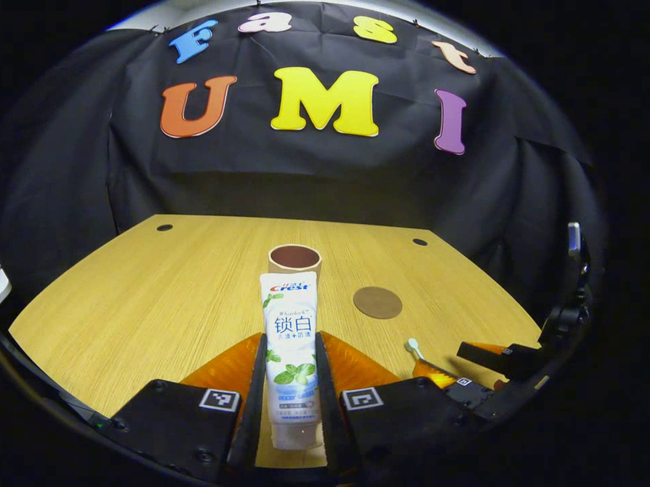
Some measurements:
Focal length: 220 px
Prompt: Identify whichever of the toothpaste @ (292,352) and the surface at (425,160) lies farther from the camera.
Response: surface at (425,160)

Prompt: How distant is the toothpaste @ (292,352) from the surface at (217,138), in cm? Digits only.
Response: 69.3

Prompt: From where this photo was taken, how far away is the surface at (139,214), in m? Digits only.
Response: 0.590

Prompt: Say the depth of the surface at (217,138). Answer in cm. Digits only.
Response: 54.1

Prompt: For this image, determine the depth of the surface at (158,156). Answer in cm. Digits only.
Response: 51.3

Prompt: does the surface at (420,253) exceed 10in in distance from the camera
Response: Yes.

